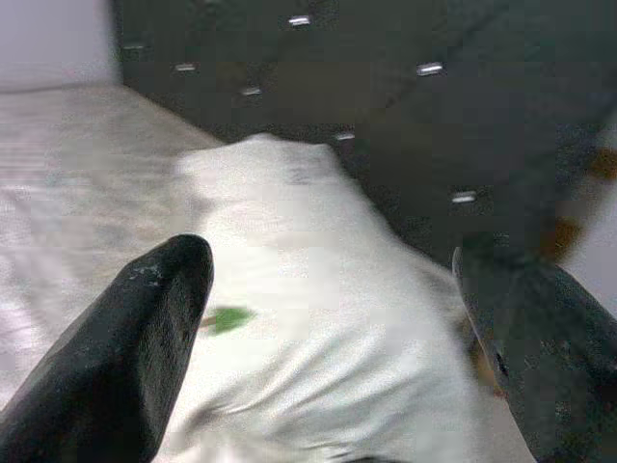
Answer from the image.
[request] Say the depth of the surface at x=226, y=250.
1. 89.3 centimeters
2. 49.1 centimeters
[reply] 2.
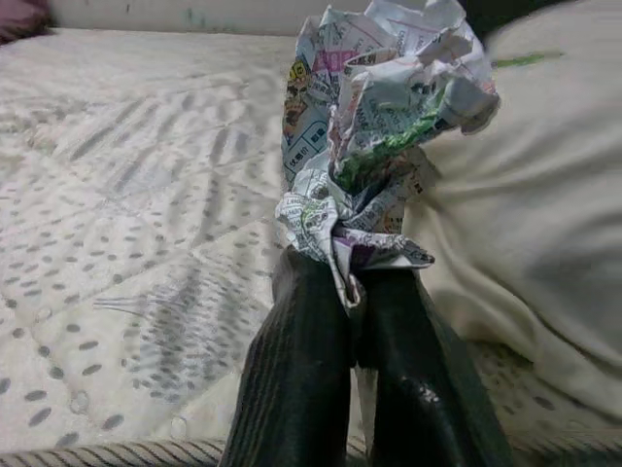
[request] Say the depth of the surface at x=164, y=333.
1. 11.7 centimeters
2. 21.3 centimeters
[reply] 2.
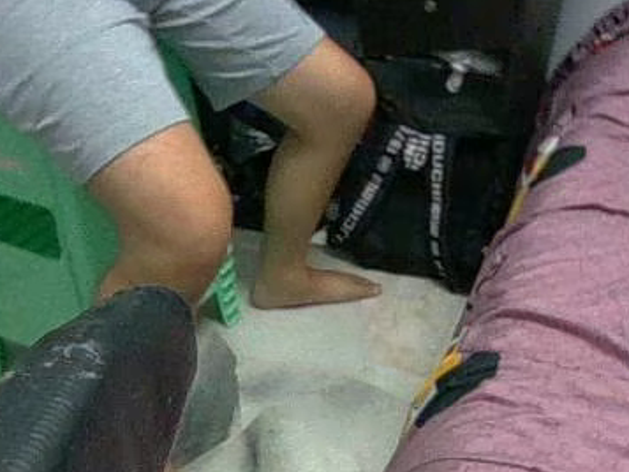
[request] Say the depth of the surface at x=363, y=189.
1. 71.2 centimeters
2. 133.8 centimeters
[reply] 2.
